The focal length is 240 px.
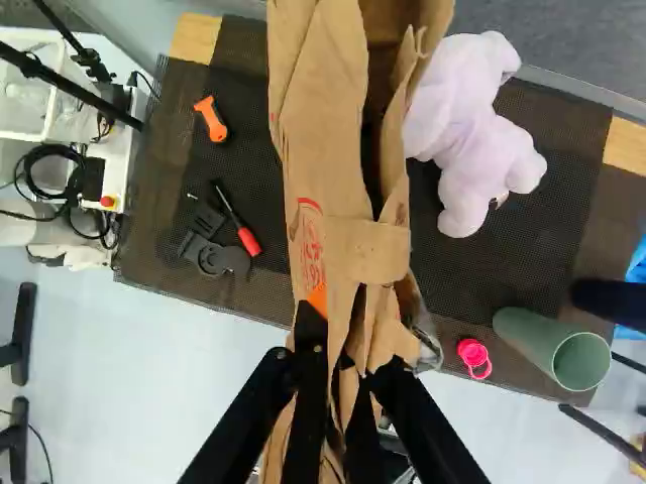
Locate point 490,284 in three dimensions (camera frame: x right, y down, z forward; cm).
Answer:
(32.9, 6.9, 50.1)

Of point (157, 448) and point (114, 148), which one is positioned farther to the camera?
point (157, 448)

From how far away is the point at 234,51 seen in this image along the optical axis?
1.638 feet

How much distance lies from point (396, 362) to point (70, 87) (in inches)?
28.30

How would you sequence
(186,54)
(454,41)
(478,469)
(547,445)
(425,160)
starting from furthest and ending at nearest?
(547,445) → (186,54) → (425,160) → (454,41) → (478,469)

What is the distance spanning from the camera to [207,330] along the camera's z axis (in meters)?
1.218

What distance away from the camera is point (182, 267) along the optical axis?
0.534m

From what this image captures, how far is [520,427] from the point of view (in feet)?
3.795

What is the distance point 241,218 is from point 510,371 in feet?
2.176

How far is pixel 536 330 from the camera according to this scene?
386 millimetres

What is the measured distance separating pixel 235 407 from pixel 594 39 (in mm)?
672

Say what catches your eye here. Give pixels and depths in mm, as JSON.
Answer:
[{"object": "red-handled screwdriver", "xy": [247, 239], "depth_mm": 499}]

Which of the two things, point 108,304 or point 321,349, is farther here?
point 108,304

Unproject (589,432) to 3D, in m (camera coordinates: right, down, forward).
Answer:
(1.295, 0.908, 1.140)

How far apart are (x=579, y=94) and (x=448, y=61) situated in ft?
1.283

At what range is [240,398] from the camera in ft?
0.333

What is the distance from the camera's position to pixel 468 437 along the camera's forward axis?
46.17 inches

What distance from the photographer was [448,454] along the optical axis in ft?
0.267
